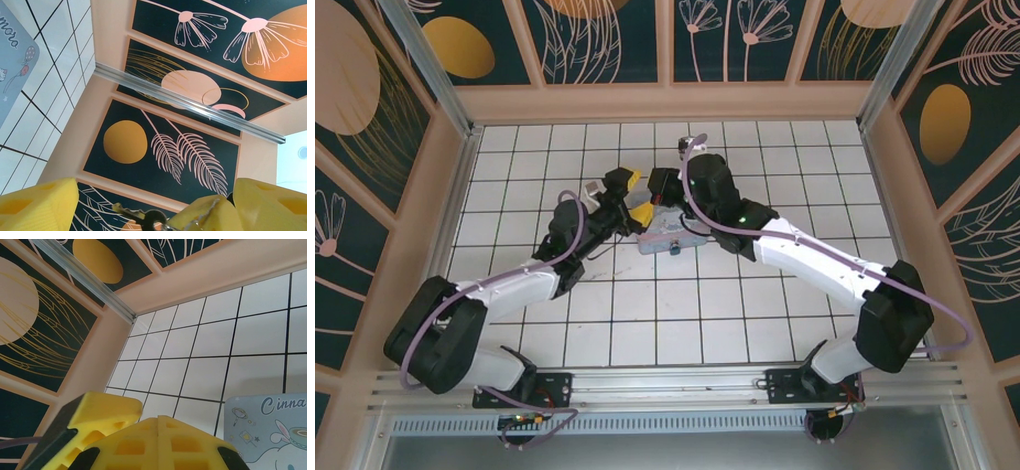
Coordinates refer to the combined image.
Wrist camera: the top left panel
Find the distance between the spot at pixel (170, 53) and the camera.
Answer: That's 0.635 meters.
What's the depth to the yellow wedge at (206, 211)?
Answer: It's about 0.105 meters away.
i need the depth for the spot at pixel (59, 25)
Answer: The spot at pixel (59, 25) sits about 0.388 meters away.
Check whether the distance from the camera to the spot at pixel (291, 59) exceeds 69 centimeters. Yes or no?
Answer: no
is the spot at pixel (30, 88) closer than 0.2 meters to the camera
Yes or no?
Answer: no
